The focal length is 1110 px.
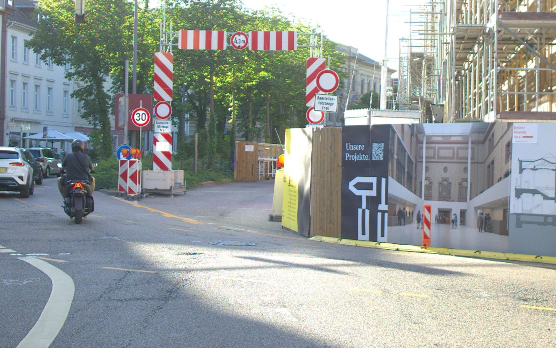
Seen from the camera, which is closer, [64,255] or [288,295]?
[288,295]

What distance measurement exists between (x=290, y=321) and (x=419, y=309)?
61.0 inches

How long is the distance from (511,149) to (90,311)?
817 cm

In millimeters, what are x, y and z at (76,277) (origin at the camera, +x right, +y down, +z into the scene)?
(-2486, 1263, 13674)

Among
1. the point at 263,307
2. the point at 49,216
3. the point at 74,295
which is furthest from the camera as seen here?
the point at 49,216

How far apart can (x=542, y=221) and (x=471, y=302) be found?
16.7 feet

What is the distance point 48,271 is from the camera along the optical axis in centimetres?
1435

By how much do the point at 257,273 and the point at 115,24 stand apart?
42.5m

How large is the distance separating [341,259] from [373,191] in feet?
11.8

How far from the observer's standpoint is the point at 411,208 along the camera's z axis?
1803cm

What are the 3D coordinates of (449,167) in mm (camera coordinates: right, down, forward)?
(2724, -96, 17541)

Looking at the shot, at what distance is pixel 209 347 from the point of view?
881 cm

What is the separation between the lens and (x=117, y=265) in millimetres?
14970

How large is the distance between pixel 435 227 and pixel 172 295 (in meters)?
6.52

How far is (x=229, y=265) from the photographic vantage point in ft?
48.8

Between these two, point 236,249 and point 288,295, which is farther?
point 236,249

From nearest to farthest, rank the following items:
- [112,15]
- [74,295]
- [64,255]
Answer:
1. [74,295]
2. [64,255]
3. [112,15]

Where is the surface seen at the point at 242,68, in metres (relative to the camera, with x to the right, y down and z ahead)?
(-1.95, -5.78, 61.07)

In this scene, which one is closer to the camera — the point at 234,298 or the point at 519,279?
the point at 234,298

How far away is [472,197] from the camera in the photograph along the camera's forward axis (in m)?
17.2

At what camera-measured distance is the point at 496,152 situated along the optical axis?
55.2 feet

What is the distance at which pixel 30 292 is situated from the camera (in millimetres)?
12148

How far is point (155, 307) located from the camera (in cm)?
1103
